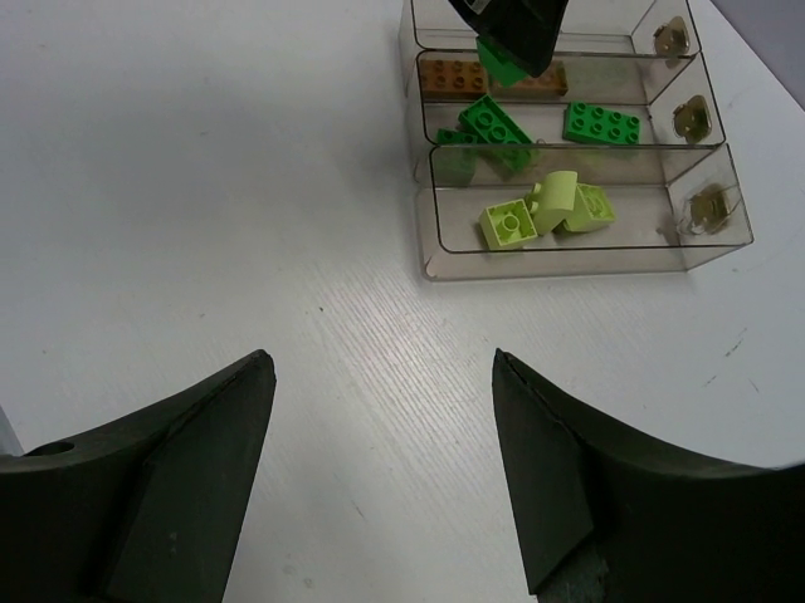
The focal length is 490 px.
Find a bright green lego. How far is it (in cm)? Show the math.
Position in the image: (591, 124)
Opposite edges: (564, 121), (640, 127)
Apparent span = sqrt((640 - 564)^2 + (127 - 121)^2) = 76 px
True span ≈ 6.8 cm
Depth = focal length * true span / apparent span = 490 * 6.8 / 76 = 43.8 cm
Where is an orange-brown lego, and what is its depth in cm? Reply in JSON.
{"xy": [445, 81], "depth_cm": 40.5}
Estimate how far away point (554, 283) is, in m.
0.387
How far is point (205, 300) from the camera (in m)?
0.347
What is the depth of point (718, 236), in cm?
36.9
